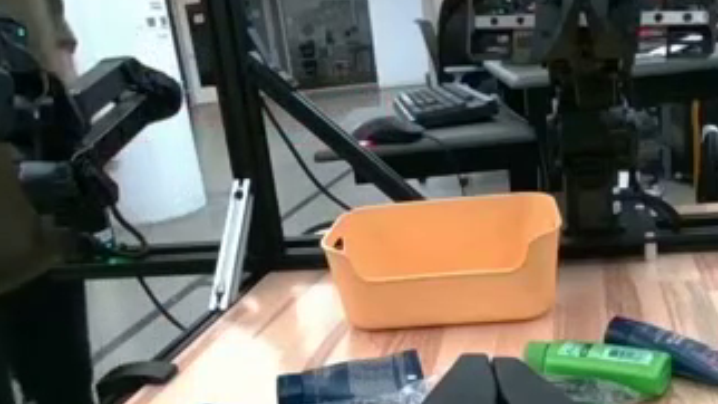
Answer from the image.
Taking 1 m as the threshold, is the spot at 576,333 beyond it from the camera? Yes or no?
no
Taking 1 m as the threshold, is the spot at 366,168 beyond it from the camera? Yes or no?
no
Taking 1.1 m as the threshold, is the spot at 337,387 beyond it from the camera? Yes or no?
no
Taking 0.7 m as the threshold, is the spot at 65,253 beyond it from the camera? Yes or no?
yes
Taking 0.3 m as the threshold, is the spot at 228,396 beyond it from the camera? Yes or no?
yes
